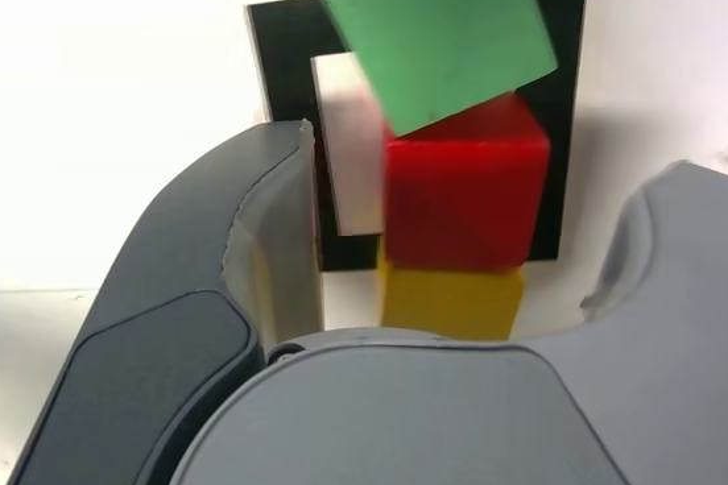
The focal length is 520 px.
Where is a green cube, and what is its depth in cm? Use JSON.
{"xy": [434, 8], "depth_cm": 11.3}
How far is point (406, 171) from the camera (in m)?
0.133
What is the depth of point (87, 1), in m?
0.160
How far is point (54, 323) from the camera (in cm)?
24.0
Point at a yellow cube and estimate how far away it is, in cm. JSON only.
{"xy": [460, 305], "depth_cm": 15.2}
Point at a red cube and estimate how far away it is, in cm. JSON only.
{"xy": [463, 175], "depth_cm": 13.1}
